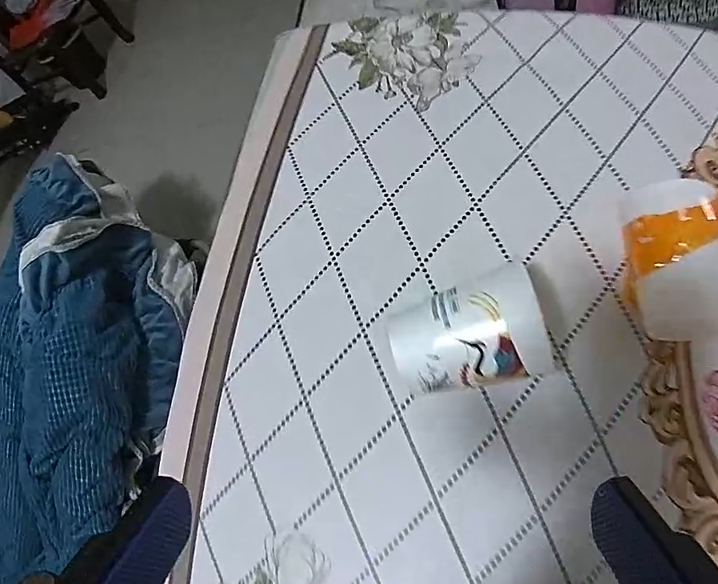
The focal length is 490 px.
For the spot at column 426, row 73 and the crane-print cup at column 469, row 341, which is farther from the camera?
the spot at column 426, row 73
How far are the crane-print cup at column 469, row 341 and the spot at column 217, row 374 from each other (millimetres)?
about 221 mm
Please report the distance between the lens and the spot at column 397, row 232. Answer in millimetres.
about 406 mm
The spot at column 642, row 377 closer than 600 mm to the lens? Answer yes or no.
yes
